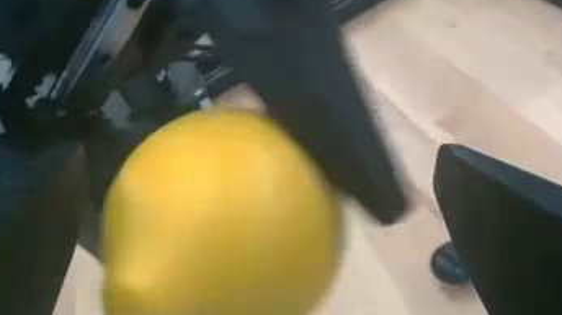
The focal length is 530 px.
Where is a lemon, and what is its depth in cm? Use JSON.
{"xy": [221, 224], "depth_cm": 8.2}
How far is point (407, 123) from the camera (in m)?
0.429
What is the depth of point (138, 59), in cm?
15.9
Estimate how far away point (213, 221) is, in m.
0.082
